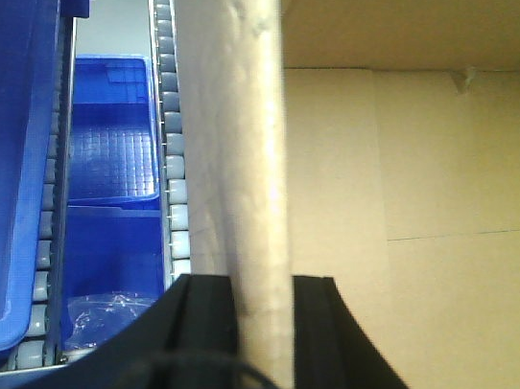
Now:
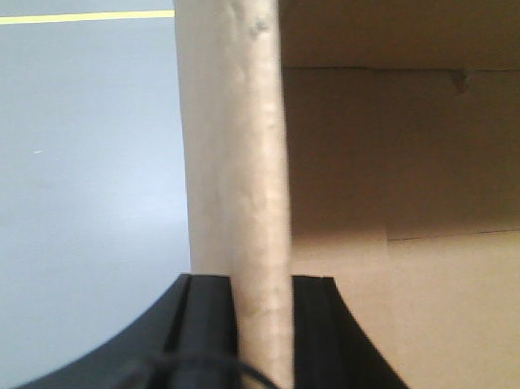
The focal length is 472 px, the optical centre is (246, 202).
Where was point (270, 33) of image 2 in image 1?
[272, 33]
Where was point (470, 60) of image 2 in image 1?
[471, 62]
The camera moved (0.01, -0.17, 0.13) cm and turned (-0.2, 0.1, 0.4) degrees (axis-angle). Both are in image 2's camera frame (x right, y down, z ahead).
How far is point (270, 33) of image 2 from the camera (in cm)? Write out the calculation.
Same point in image 1: (272, 33)
Lens distortion: small
Without the rotation = (272, 33) rotated by (0.2, -0.1, -0.4) degrees = (270, 31)
Disparity in y = 31 - 33 = -2 px, too small to triangulate
Depth ≈ 9.4 cm
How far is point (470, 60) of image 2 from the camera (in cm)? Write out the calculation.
Same point in image 1: (471, 62)
Lens distortion: small
Without the rotation = (471, 62) rotated by (0.2, -0.1, -0.4) degrees = (469, 59)
Disparity in x = 469 - 470 = -1 px, too small to triangulate
Depth ≈ 36.0 cm
